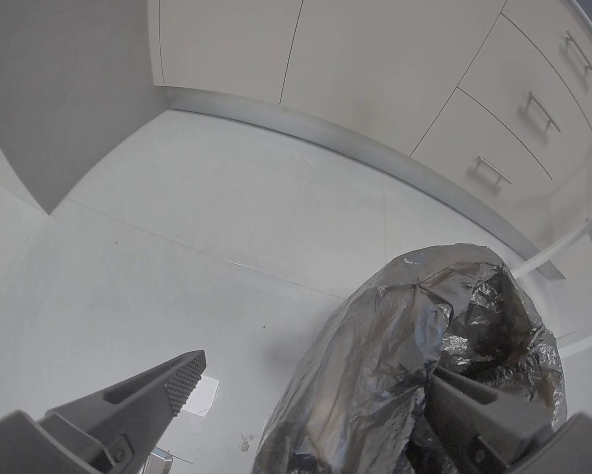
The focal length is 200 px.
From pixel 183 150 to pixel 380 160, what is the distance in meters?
0.57

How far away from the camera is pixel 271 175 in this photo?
492 millimetres

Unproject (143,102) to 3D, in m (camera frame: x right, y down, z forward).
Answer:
(-0.457, -0.418, 0.468)

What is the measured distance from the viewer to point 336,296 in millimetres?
347

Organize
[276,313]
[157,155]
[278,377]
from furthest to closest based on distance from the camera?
[157,155] > [276,313] > [278,377]

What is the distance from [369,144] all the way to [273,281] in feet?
1.61

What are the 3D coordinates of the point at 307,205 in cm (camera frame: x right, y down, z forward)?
(2.6, -7.2, 46.1)

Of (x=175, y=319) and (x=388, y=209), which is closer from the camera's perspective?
(x=175, y=319)

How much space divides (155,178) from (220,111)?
13.15 inches

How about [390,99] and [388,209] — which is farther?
[388,209]

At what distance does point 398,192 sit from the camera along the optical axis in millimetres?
589

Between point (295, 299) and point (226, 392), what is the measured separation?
0.18 metres

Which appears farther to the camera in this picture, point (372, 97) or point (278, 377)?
point (372, 97)

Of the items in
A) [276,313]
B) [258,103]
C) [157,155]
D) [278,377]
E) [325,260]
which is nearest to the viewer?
[278,377]

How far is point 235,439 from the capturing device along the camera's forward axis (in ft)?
0.61

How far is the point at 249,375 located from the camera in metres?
0.24

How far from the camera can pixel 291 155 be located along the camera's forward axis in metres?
0.56

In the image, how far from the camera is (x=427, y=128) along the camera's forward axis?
1.430 feet

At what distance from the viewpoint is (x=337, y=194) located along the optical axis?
506 millimetres

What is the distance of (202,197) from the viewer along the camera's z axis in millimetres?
407

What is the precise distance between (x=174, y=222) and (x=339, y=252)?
0.33m

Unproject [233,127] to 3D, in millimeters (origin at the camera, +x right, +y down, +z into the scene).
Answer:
(-193, -346, 587)

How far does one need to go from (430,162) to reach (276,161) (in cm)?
43.0
